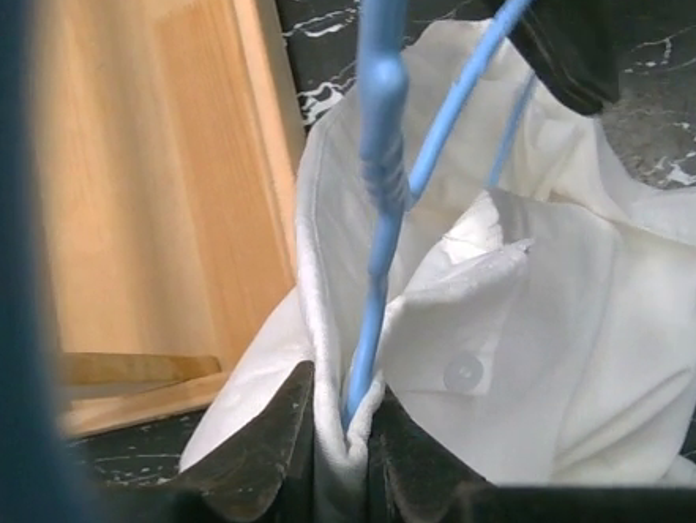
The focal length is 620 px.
Input: From the camera's viewpoint, is the point at (365, 473) closer in than the point at (684, 106)? (yes/no)
Output: Yes
Input: Which is further off, the point at (300, 500) or the point at (269, 59)?
Output: The point at (269, 59)
Input: Estimate the distance from the camera to the point at (346, 400). Give it in cm.
Output: 11.0 cm
Input: Would you say the point at (240, 128) lies more than 100 cm from where the camera is? (yes/no)
Output: No
Input: need distance the point at (365, 473) to the point at (346, 400)
Give it in cm.
Output: 1.5 cm
